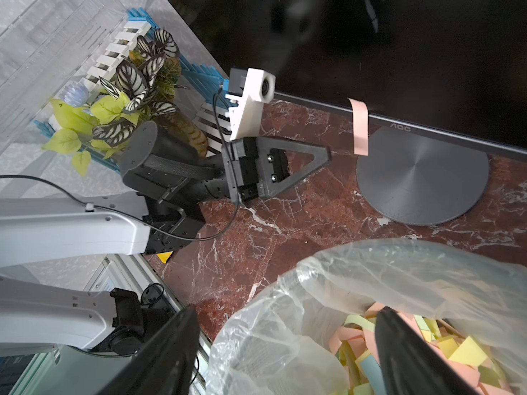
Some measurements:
Operator: What horizontal-and-vertical displacement aligns the gripper with the light blue sticky note at (370,367)? In inches, please. Format: JSON Use signs: + is right and down.
Robot: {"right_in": 3.9, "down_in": 8.6}
Operator: What horizontal-and-vertical displacement aligns the gripper with the pinkish sticky note at (361,114)? In inches, please. Format: JSON Count right and down as positive.
Robot: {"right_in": 3.6, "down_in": -1.0}
Operator: Need depth of the light blue sticky note at (370,367) from the camera. In inches, please. Format: JSON
Robot: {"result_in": 11.1}
Operator: Forward gap along the gripper's axis between gripper tips and the pinkish sticky note at (361,114)? In inches, please. Format: JSON
Robot: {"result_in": 9.3}
